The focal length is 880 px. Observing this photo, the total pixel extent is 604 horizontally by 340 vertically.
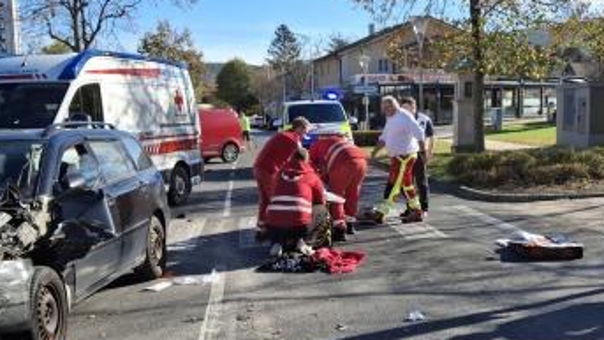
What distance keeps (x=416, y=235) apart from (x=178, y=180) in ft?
20.7

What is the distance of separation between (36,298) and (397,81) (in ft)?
181

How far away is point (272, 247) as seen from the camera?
9.93 m

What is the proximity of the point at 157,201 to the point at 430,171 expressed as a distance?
1170 cm

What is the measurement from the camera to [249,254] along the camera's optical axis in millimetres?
10405

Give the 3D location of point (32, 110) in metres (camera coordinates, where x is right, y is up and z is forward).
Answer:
(-3.81, 0.84, 12.87)

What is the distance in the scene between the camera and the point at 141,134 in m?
14.8

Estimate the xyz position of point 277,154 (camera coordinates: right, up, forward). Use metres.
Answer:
(-0.28, 0.18, 10.29)

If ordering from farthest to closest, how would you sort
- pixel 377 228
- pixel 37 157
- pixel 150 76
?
pixel 150 76, pixel 377 228, pixel 37 157

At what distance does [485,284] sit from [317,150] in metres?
4.51

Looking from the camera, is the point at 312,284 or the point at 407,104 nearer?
the point at 312,284

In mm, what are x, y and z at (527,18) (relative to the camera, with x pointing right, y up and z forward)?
(5546, 3729, 21534)

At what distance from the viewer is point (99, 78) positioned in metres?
13.8

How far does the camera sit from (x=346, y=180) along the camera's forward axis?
1153cm

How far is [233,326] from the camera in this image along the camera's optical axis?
6.85 metres

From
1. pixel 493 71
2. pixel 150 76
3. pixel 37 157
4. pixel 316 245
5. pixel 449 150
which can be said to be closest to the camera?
pixel 37 157

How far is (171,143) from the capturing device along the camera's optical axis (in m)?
16.1

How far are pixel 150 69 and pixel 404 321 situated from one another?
10081 mm

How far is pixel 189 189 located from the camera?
16762mm

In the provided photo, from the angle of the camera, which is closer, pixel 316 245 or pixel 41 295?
pixel 41 295

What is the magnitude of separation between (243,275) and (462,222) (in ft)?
14.2

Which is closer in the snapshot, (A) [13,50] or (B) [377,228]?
(B) [377,228]

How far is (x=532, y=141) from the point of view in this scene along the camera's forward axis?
32.4 meters
